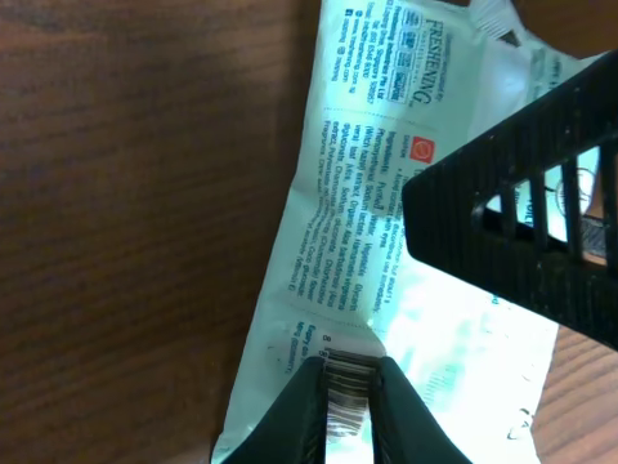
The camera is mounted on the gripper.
Question: Does the pale green sachet at pixel x=362, y=221 sit beyond the 6 cm mark from the camera?
Answer: yep

Question: Can you tell me which is farther away, the spot at pixel x=410, y=245 or the wood-grain table at pixel x=97, y=193?
Answer: the wood-grain table at pixel x=97, y=193

Question: Depth to the spot at pixel x=43, y=97, please. In cm, please. Round it.
Answer: 10 cm

